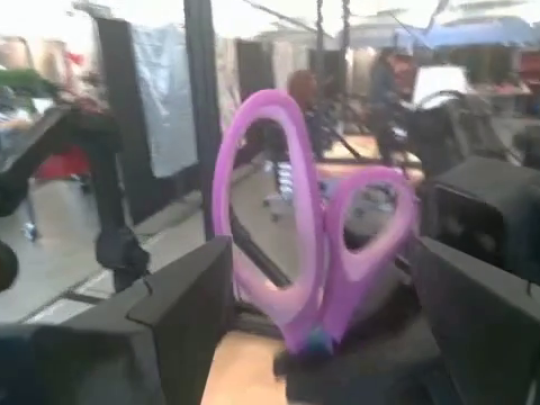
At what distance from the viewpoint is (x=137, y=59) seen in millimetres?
3344

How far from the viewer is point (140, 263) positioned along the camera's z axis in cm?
83.1

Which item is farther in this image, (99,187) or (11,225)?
(11,225)

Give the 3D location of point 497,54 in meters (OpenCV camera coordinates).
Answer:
(2.527, -1.641, 3.901)

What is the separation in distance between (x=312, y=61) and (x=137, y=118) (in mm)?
1707

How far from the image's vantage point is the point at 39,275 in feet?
9.71

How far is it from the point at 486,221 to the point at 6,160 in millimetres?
615

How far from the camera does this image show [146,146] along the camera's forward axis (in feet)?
11.89

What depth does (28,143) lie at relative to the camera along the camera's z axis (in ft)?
1.87

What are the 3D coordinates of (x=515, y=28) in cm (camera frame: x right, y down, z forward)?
(268.7, -190.0, 383.0)

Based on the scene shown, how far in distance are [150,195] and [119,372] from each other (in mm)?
3939

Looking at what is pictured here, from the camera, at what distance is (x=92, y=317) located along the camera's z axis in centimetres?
6.3

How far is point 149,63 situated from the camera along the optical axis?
3.44 m

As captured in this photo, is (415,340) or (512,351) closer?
(512,351)

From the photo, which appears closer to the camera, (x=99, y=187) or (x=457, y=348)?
(x=457, y=348)

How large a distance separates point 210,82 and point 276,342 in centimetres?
47.5

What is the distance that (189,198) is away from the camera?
443.8 cm

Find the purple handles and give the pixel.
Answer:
[309, 241]
